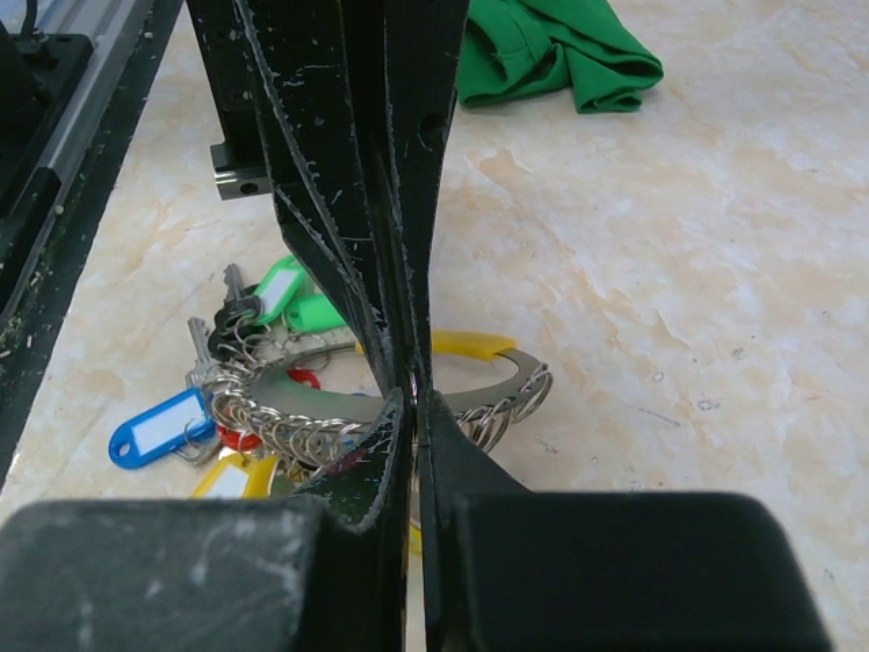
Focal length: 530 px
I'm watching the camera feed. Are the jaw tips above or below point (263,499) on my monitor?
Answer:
above
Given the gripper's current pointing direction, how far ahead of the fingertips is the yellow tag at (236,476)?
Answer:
1.4 centimeters
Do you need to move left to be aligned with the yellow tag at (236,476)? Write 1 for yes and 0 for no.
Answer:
1
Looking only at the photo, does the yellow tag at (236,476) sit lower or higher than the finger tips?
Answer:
lower
